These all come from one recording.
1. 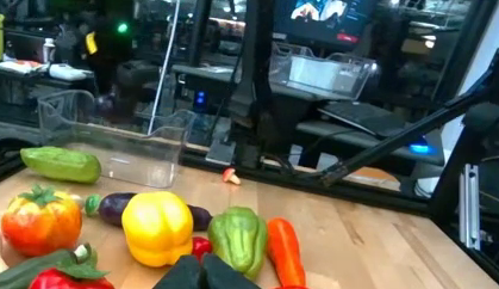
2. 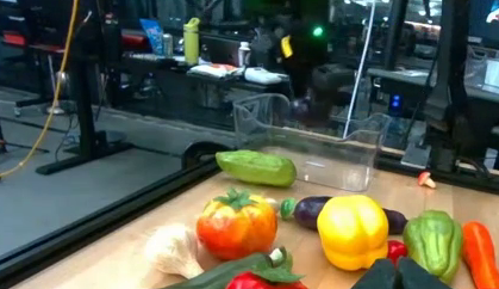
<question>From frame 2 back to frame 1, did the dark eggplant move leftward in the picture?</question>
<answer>yes</answer>
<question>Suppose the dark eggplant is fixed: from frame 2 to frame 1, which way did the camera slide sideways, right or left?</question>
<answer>right</answer>
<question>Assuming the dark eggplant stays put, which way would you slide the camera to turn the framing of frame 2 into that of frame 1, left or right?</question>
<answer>right</answer>
